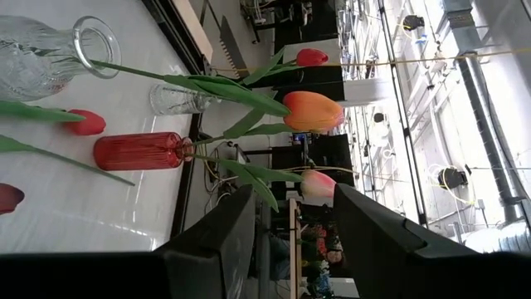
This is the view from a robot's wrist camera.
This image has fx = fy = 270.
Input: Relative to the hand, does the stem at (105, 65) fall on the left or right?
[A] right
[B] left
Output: B
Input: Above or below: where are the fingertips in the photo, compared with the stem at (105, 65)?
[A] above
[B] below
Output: B
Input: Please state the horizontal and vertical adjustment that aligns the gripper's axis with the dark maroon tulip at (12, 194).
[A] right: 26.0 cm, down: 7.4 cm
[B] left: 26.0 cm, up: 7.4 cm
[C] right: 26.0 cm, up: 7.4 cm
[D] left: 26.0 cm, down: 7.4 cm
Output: D
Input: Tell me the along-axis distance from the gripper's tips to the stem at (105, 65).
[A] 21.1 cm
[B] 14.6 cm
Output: B
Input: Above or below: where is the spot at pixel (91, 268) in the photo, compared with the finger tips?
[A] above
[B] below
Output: B
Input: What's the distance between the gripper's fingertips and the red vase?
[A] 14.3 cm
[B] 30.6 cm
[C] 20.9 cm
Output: B
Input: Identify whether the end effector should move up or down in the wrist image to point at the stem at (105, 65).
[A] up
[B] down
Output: A
